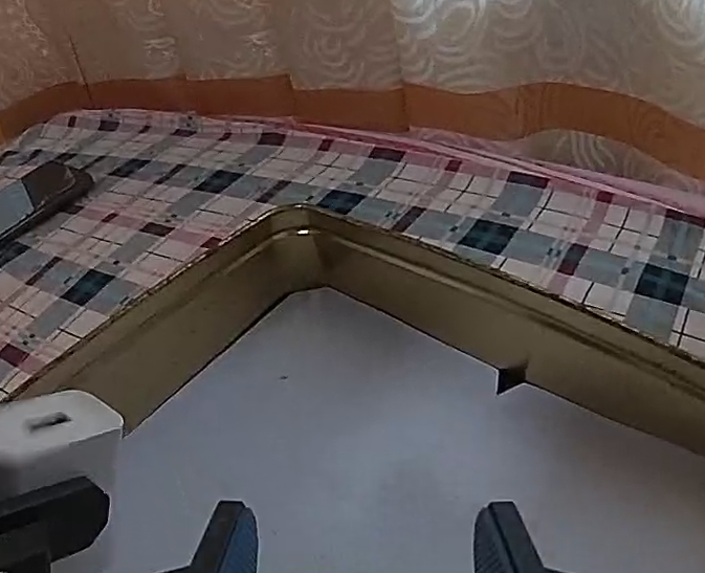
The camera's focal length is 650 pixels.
The 3D distance between the surface at (453,106) and the surface at (476,454) comes to 23.6 centimeters.
From where the picture was taken, the surface at (14,17) is about 48.2 centimeters away.
The range from the camera to the surface at (603,169) is 34.2 centimeters.
Seen from the camera, the surface at (476,454) lies at a depth of 19.2 centimeters.
Weighing the surface at (697,440) against the surface at (453,106) for camera distance, the nearer is the surface at (697,440).
From the lens, the surface at (50,49) is about 50.8 centimeters away.
